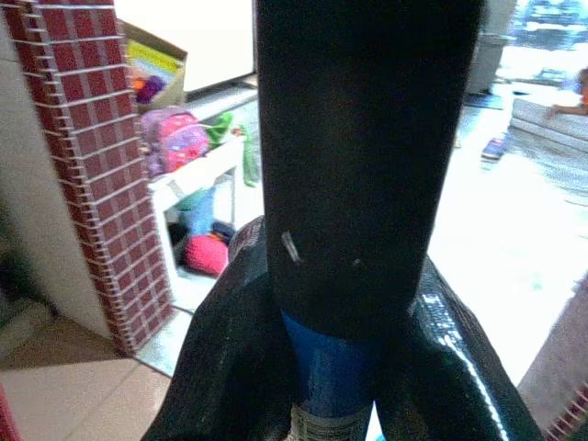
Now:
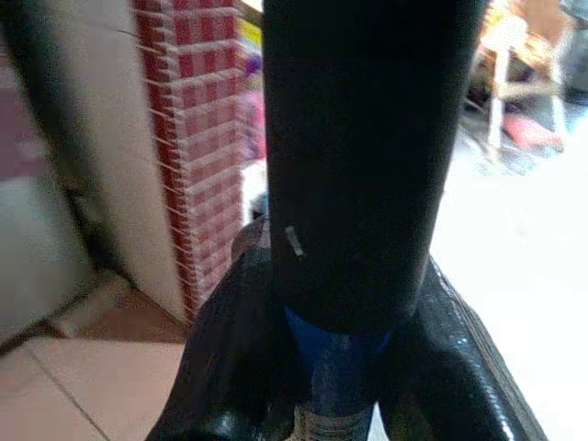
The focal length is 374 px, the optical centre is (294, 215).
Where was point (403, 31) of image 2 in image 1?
on the gripper
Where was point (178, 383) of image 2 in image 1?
on the gripper
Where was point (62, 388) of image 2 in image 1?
out of view
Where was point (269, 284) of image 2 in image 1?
on the gripper
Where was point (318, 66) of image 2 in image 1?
on the gripper
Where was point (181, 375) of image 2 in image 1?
on the gripper
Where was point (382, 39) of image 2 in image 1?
on the gripper
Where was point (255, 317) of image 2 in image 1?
on the gripper
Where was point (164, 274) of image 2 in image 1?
[82, 289]
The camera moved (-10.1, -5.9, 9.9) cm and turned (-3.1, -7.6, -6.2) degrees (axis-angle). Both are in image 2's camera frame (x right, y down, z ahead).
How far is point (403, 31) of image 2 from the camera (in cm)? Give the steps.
In image 1: it moves with the camera, so can't triangulate
Depth ≈ 4.7 cm
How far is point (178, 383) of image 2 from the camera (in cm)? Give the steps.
In image 1: it moves with the camera, so can't triangulate
Depth ≈ 5.6 cm
